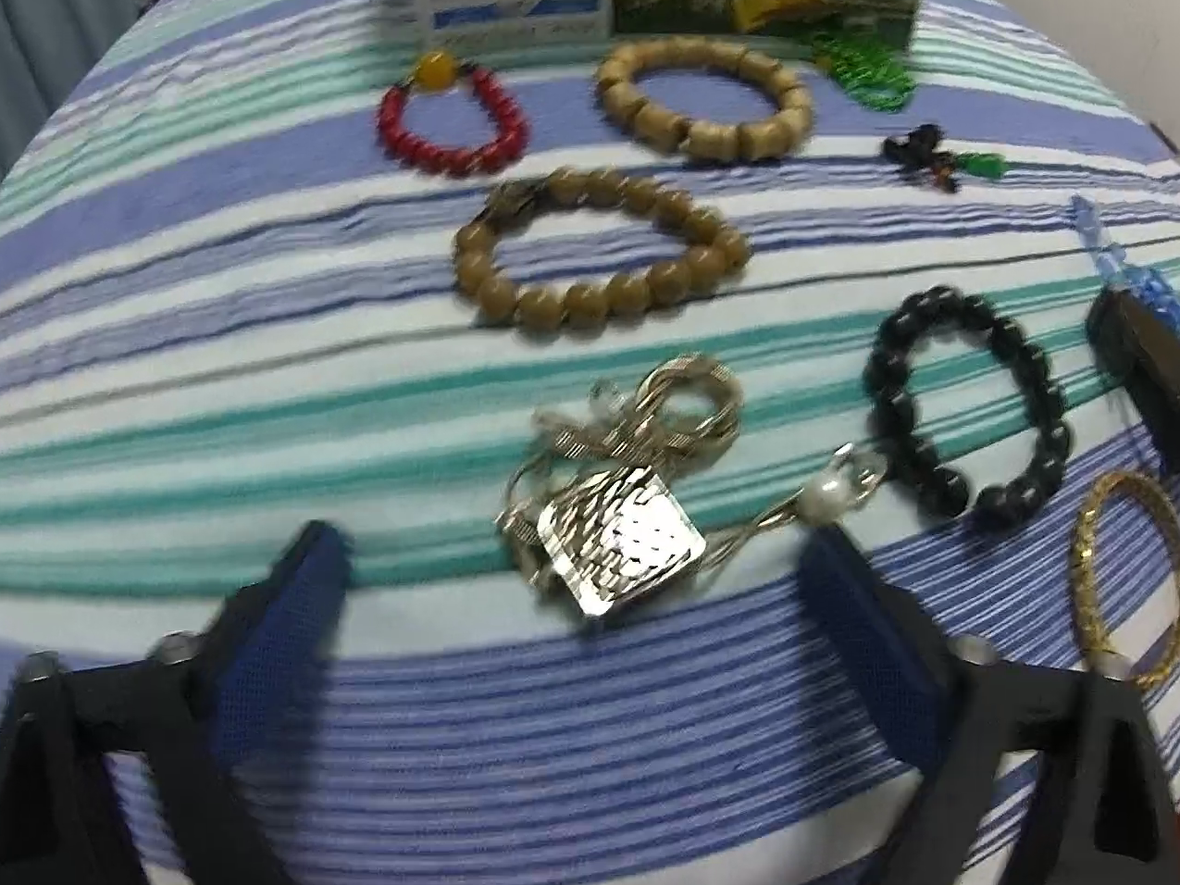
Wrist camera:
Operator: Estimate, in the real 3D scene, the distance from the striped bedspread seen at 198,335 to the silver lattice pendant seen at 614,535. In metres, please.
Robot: ~0.132 m
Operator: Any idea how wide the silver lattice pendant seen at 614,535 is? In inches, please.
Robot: ~1.1 in
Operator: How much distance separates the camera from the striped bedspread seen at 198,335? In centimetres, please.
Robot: ~14.4 cm
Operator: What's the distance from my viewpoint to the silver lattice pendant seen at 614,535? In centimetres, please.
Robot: ~10.8 cm
